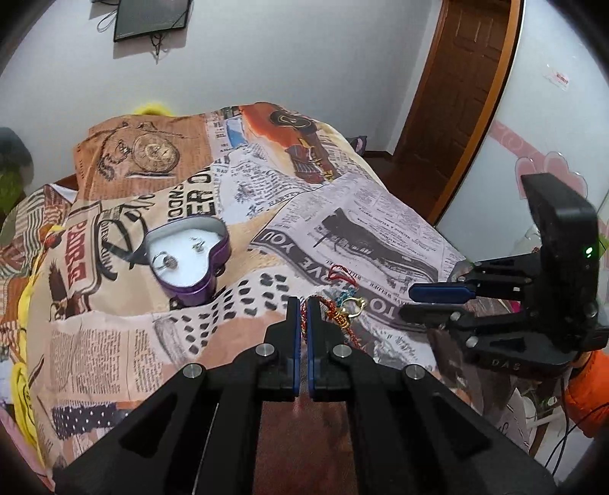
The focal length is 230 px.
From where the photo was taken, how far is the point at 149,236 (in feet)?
0.730

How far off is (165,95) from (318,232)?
1.319m

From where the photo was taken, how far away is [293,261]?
23.4 centimetres

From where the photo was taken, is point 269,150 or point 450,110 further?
point 450,110

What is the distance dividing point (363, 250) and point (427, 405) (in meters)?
0.230

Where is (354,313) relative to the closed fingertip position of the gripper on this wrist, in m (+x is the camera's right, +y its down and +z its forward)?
(0.044, 0.026, 0.069)

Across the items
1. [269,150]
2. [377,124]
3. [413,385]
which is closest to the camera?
[413,385]

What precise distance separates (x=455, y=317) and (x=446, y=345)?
0.045 metres

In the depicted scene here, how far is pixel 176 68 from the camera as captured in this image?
84.8 centimetres

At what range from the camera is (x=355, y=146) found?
1.534 m

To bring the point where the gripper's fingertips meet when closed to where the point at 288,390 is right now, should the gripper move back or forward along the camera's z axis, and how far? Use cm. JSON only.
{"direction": "back", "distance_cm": 6.4}

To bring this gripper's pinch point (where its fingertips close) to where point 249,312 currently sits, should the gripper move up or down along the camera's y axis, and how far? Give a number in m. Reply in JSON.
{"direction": "down", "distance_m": 0.020}

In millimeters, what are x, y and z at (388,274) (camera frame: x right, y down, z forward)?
(93, 33, 252)

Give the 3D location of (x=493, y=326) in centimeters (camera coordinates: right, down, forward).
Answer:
(11.7, 5.1, 10.4)

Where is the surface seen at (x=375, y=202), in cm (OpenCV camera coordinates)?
(12.2, -7.4, 39.2)

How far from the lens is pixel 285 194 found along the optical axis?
1.068 feet

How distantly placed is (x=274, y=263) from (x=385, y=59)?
6.563ft

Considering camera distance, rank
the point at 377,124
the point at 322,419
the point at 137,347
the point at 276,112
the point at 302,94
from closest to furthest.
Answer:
the point at 322,419 < the point at 137,347 < the point at 276,112 < the point at 302,94 < the point at 377,124

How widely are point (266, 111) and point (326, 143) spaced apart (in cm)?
25.0

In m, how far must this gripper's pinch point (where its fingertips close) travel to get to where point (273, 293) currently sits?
0.080

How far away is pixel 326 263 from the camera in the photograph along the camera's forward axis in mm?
246

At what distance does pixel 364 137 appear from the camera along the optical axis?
1584mm

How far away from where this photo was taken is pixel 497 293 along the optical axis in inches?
5.58

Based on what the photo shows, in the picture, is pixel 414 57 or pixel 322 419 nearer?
pixel 322 419

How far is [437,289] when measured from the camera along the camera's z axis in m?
0.169

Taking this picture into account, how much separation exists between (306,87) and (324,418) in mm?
1698

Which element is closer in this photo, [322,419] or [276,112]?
[322,419]
